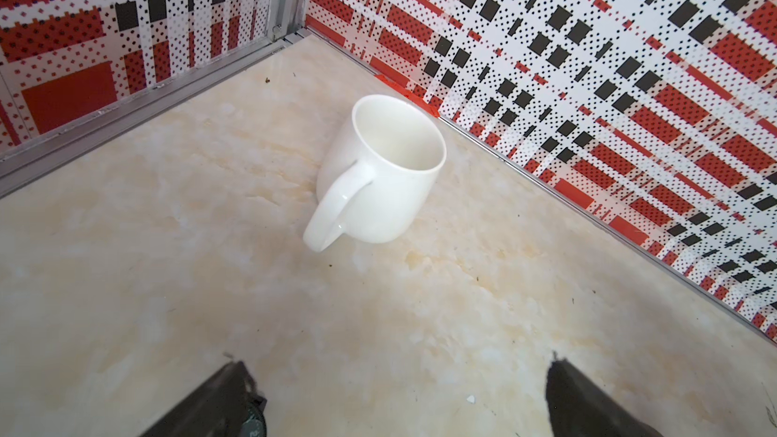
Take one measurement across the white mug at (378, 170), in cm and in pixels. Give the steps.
True span ≈ 11.4 cm
Edges: (347, 233), (412, 105)
Span in the image = √((412 - 347)² + (233 - 105)²) = 144 px
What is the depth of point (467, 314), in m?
0.280
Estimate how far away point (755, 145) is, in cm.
41.5
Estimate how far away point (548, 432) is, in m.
0.248
